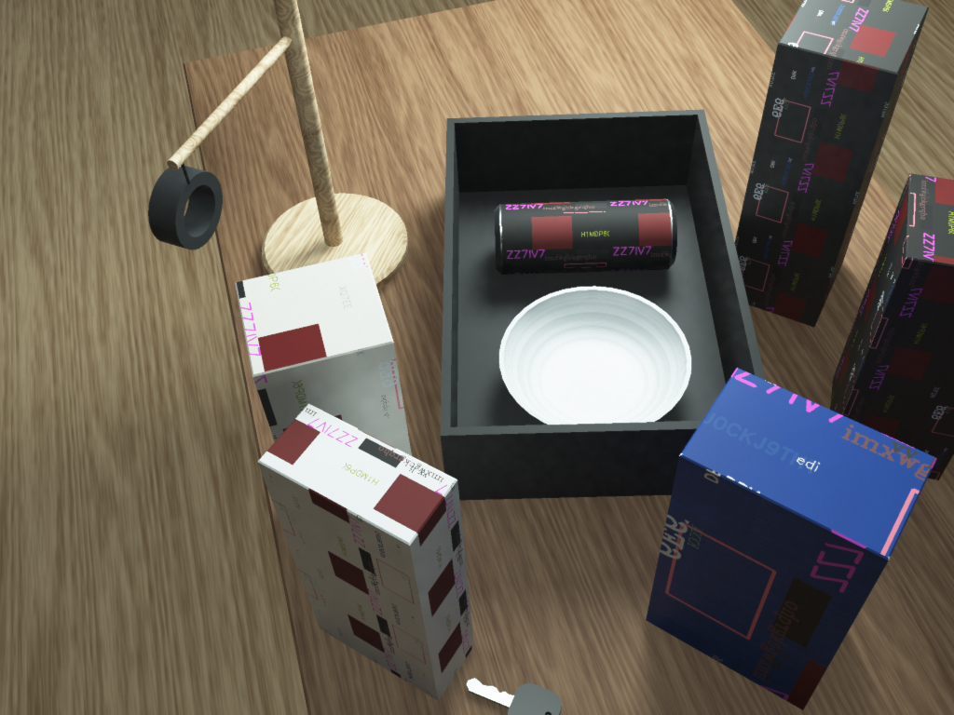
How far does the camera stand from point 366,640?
23.21 inches

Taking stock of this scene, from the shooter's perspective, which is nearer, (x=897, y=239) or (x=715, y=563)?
(x=715, y=563)

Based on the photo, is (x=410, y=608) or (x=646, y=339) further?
(x=646, y=339)

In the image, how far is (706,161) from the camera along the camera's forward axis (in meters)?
0.771

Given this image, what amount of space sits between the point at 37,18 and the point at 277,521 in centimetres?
198.5

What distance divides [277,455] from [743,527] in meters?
0.223

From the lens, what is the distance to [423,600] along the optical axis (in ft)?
1.635

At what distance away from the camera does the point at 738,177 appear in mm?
864

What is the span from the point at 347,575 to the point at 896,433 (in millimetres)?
357

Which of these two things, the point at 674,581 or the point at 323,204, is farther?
the point at 323,204

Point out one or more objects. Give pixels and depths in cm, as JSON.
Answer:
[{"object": "bowl", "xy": [594, 357], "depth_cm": 74.1}]

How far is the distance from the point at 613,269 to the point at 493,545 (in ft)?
0.787

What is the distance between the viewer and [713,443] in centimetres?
48.5

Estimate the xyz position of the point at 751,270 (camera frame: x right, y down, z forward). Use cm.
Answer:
(19.8, -6.3, 74.8)

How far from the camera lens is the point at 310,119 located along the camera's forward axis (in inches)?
28.18

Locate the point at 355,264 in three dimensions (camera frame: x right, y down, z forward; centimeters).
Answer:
(-6.3, -4.8, 54.1)

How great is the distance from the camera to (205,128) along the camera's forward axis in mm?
602

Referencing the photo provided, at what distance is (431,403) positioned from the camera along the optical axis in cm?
72.9
